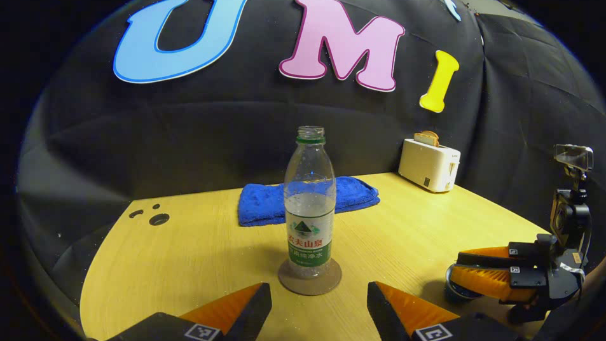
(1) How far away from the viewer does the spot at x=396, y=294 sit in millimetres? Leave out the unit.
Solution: 96
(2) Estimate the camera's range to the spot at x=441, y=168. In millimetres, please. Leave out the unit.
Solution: 536
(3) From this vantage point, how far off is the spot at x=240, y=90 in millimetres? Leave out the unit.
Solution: 450
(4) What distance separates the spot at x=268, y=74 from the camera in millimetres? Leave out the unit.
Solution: 453
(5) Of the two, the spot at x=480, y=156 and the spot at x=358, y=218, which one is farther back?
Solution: spot at x=480, y=156
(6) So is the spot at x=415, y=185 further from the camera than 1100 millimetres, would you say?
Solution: no
